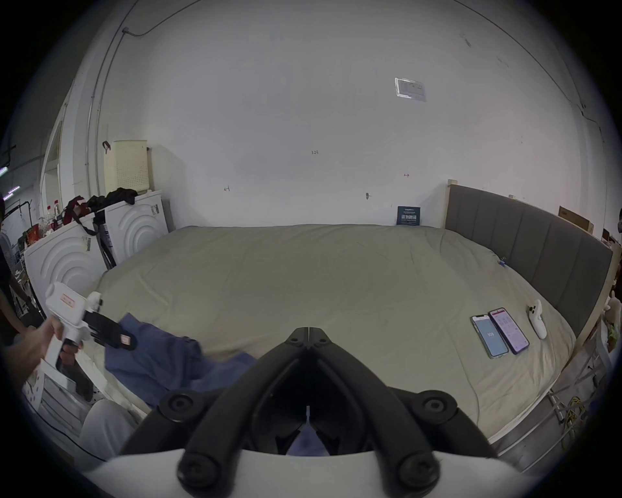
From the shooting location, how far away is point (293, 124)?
0.982 m

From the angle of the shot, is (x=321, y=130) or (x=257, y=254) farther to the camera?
(x=321, y=130)

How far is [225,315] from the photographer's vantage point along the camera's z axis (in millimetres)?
412

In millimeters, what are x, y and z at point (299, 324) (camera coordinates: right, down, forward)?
(-27, 170, 393)

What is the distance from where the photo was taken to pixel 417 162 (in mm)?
997

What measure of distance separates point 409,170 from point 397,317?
102.7cm

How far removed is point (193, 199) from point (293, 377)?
154.2cm

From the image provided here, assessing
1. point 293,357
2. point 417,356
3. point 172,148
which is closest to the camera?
point 293,357

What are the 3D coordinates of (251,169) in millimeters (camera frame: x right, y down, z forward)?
(-396, -534, 1115)

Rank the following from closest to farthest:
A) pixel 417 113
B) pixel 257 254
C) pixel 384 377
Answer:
pixel 384 377 → pixel 257 254 → pixel 417 113

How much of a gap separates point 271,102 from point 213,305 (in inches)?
47.41

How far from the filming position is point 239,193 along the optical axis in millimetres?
1184

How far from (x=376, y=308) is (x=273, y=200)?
987mm

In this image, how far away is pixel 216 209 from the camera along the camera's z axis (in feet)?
4.075

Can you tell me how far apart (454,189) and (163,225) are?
2.125 meters

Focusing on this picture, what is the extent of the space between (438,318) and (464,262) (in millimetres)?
391

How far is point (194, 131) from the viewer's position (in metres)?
1.010

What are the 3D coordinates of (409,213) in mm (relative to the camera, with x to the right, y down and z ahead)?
(674, -250, 1135)

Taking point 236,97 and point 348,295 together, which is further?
point 236,97

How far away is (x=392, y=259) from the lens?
0.660 metres

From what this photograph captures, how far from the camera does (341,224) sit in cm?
113.3

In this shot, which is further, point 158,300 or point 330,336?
point 158,300

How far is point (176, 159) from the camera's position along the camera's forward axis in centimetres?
109.8
